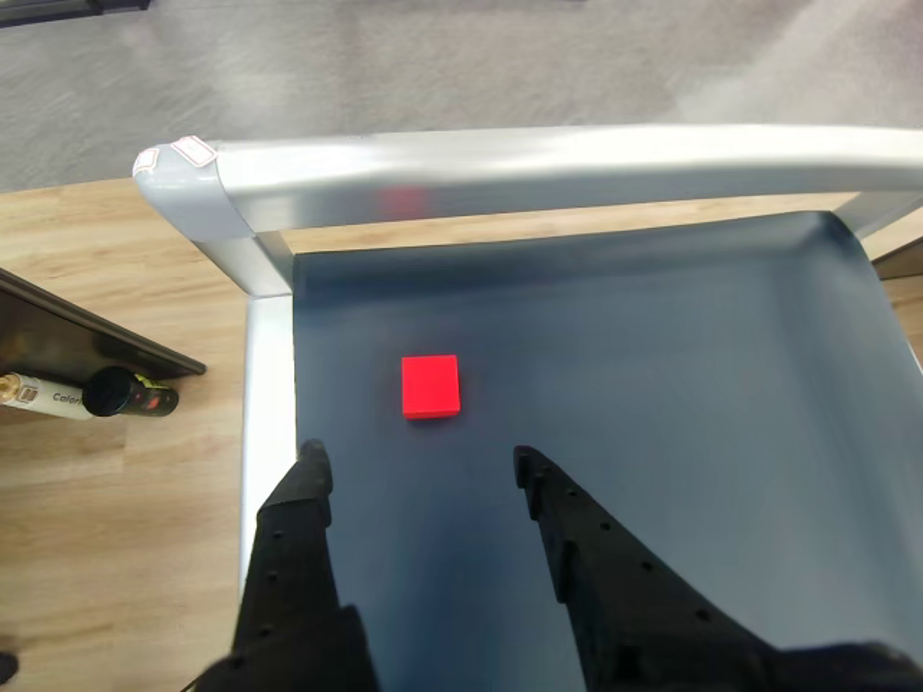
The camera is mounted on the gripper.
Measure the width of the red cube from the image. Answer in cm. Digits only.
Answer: 3.2
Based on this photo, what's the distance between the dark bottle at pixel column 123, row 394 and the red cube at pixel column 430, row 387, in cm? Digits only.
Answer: 90.8
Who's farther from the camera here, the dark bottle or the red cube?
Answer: dark bottle
